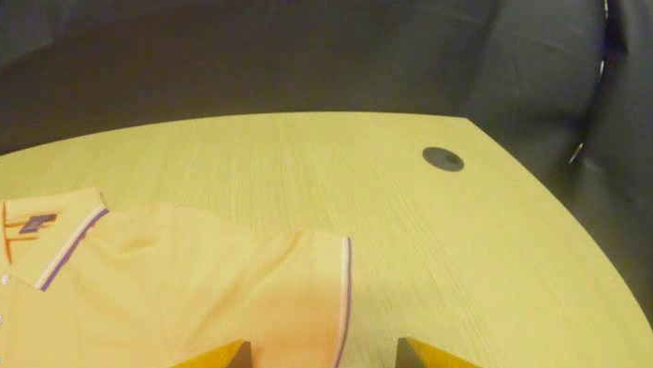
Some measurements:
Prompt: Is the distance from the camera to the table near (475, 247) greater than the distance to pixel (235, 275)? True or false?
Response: true

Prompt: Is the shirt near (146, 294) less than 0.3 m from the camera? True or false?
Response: true

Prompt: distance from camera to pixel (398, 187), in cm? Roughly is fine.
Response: around 28 cm

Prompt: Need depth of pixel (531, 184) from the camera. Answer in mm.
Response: around 310 mm

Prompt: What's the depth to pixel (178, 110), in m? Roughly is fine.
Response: around 0.39 m

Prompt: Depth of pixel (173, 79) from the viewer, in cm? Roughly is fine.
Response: around 36 cm

